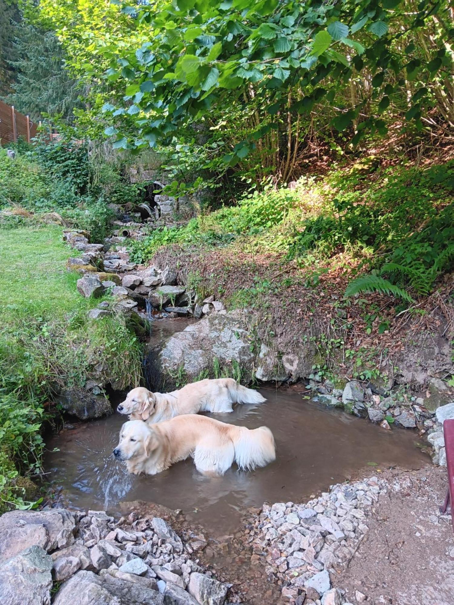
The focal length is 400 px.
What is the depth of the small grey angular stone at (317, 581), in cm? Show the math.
Edges: (305, 588), (328, 572)
Real size ≈ 18.7 cm
Apparent size = sqrt((328 - 305)^2 + (588 - 572)^2) = 28 px
Distance from the camera = focal length * real size / apparent size = 400 * 18.7 / 28 = 267.1 cm
